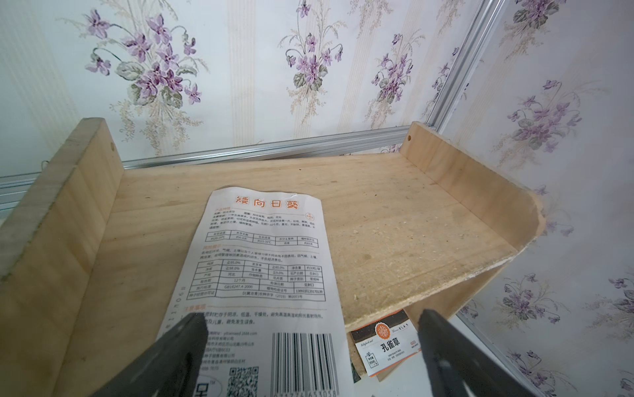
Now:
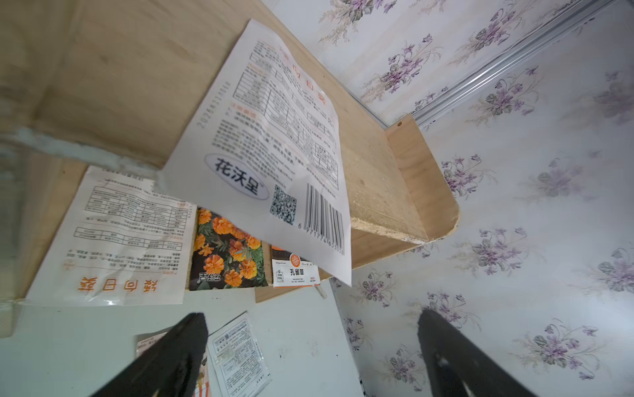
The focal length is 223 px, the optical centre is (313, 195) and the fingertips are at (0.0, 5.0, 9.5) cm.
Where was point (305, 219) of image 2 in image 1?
[271, 384]
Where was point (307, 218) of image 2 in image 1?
[274, 382]
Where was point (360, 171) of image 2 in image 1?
[362, 244]
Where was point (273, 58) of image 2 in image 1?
[228, 219]
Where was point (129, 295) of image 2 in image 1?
out of view
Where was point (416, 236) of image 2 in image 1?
[485, 263]
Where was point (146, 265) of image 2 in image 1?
out of view
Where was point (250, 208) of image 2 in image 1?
out of view
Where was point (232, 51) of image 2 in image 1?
[190, 248]
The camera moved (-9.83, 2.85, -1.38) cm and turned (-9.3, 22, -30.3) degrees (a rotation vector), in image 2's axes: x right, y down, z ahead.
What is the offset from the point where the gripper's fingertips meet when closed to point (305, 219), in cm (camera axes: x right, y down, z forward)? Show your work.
Same point in image 1: (271, 384)
Lens distortion: small
With the camera's turn undone = (271, 384) rotated by (9.3, -22, 30.3) degrees = (85, 293)
Shift in x = 85 - 305 = -220 px
Pixels from centre = 85 - 313 = -228 px
Depth = (focal length * move right - pixels from centre * move ahead) / shift = (223 * (-9.83) - (-228) * (-1.38)) / (-220) = (-2192.09 - 314.64) / (-220) = -2506.73 / (-220) = 11.4 cm
Right of the camera = (x - centre x) * depth / focal length = (305 - 313) * 11.4 / 223 = -0.4 cm
Down from the camera = (y - centre y) * depth / focal length = (219 - 195) * 11.4 / 223 = 1.2 cm
From the fingertips = (right, down, depth) - fingertips = (-0.4, 1.2, 11.4) - (0.0, 5.0, 9.5) = (-0.4, -3.8, 1.9) cm
Between the fingers? no
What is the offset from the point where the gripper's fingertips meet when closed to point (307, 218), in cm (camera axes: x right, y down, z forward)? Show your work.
Same point in image 1: (274, 382)
Lens distortion: small
With the camera's turn undone = (274, 382) rotated by (9.3, -22, 30.3) degrees = (90, 292)
Shift in x = 90 - 307 = -217 px
Pixels from centre = 90 - 313 = -223 px
Depth = (focal length * move right - pixels from centre * move ahead) / shift = (223 * (-9.83) - (-223) * (-1.38)) / (-217) = (-2192.09 - 307.74) / (-217) = -2499.83 / (-217) = 11.5 cm
Right of the camera = (x - centre x) * depth / focal length = (307 - 313) * 11.5 / 223 = -0.3 cm
Down from the camera = (y - centre y) * depth / focal length = (218 - 195) * 11.5 / 223 = 1.2 cm
From the fingertips = (right, down, depth) - fingertips = (-0.3, 1.2, 11.5) - (0.0, 5.0, 9.5) = (-0.3, -3.8, 2.0) cm
Between the fingers? no
